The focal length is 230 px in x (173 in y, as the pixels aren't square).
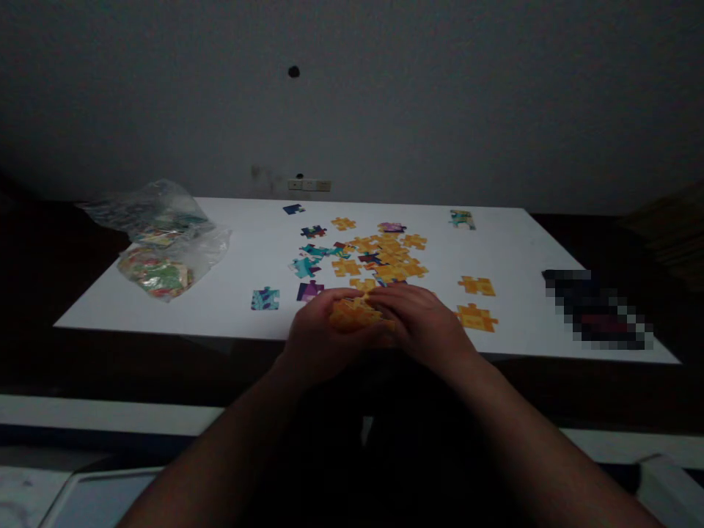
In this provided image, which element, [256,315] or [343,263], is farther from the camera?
[343,263]

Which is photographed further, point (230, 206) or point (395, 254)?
point (230, 206)

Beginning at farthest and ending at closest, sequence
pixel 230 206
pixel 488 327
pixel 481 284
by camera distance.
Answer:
pixel 230 206
pixel 481 284
pixel 488 327

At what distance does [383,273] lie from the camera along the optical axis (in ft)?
1.41

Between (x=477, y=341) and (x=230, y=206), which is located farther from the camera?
(x=230, y=206)

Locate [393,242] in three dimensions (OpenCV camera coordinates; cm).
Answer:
(8.1, -6.1, 49.5)

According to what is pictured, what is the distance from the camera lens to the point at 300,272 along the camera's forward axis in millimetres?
406

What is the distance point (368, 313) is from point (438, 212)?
43.6 centimetres

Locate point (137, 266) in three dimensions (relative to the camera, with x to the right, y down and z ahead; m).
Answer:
(-0.349, 0.006, 0.313)

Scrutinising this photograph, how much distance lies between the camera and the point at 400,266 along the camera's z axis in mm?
450

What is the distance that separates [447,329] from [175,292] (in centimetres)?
40.4

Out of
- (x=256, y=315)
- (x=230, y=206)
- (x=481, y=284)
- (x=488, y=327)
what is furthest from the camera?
(x=230, y=206)

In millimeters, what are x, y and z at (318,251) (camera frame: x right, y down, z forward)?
(-69, -32, 448)

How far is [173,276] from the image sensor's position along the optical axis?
0.33m

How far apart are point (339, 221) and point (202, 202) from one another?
367 millimetres

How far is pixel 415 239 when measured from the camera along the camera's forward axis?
512 millimetres

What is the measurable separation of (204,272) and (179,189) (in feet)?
0.62

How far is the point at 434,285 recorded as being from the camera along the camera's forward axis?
1.412ft

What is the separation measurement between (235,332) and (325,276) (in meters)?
0.19

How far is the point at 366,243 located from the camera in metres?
0.48

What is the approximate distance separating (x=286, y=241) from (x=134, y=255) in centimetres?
27.6

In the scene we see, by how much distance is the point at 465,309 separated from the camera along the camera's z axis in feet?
1.33

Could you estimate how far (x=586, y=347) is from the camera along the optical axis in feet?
1.36
